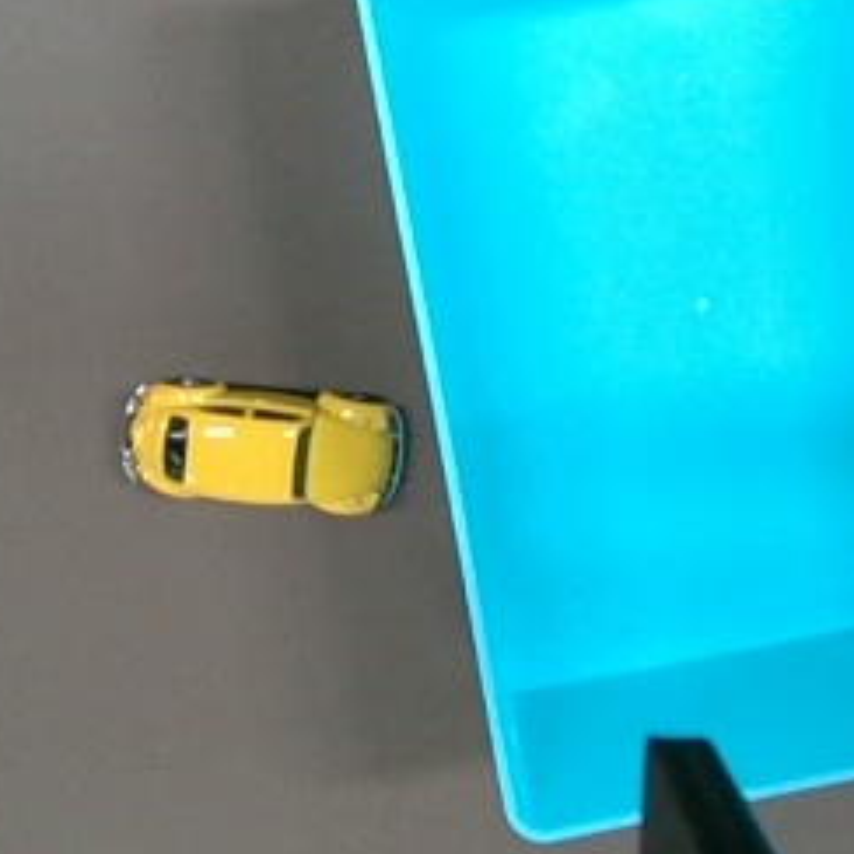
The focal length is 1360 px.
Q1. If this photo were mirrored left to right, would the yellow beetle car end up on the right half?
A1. Yes

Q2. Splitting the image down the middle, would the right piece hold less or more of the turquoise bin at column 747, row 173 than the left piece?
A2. More

